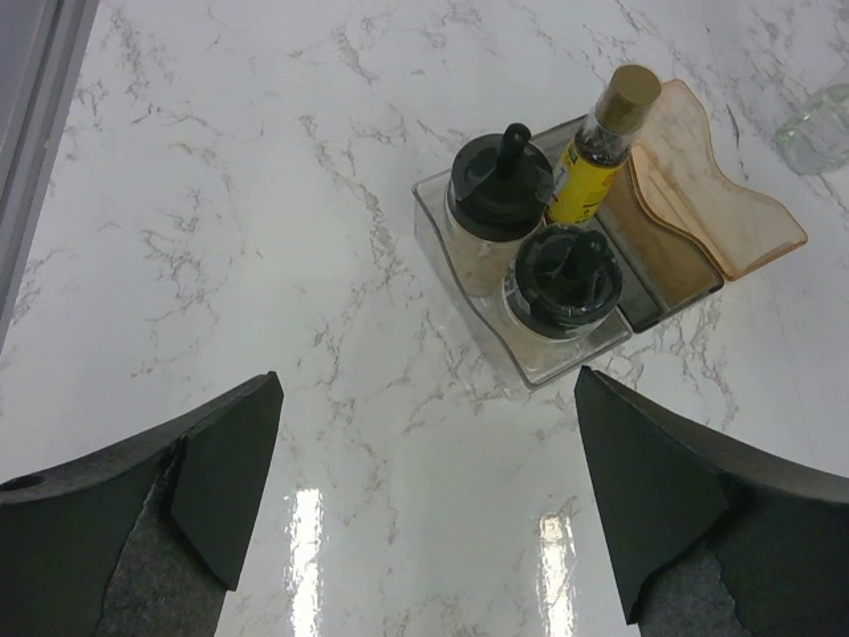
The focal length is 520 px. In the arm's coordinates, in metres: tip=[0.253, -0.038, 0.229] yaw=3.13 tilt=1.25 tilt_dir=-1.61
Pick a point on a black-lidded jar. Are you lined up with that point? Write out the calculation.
Black-lidded jar: at (499, 186)
Spot straight below the gripper: (402, 465)
Offset right in the image: about 0.049 m
Offset up in the image: about 0.143 m
Image right, in the arm's axes = (cos(yaw), sin(yaw)) = (cos(3.13), sin(3.13)) = (-1.000, 0.012)
Image up, in the arm's axes = (-sin(yaw), cos(yaw)) = (-0.012, -1.000)
Move = offset right * image right + offset up * image up = 0.049 * (-1.000, 0.012) + 0.143 * (-0.012, -1.000) = (-0.051, -0.142) m
Goal = tip + move = (0.253, -0.038) + (-0.051, -0.142) = (0.202, -0.180) m
Distance to move = sqrt((-0.051)^2 + (-0.142)^2) = 0.151 m
Lined up (within 0.02 m)? 0.151 >= 0.02, so no
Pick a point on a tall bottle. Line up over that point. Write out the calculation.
Tall bottle: at (590, 162)
Spot straight below the gripper: (402, 465)
Offset right in the image: about 0.111 m
Offset up in the image: about 0.173 m
Image right, in the arm's axes = (cos(yaw), sin(yaw)) = (cos(3.13), sin(3.13)) = (-1.000, 0.012)
Image up, in the arm's axes = (-sin(yaw), cos(yaw)) = (-0.012, -1.000)
Move = offset right * image right + offset up * image up = 0.111 * (-1.000, 0.012) + 0.173 * (-0.012, -1.000) = (-0.113, -0.172) m
Goal = tip + move = (0.253, -0.038) + (-0.113, -0.172) = (0.140, -0.210) m
Distance to move = sqrt((-0.113)^2 + (-0.172)^2) = 0.206 m
Lined up to begin with (within 0.02 m)? 0.206 >= 0.02, so no
